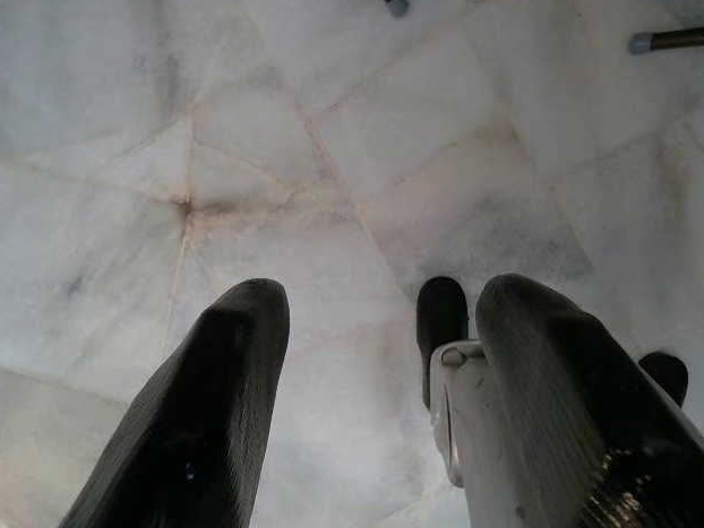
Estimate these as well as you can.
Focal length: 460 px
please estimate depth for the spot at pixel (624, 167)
around 64.6cm
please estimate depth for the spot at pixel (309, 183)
around 68.1cm
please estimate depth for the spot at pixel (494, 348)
around 9.3cm
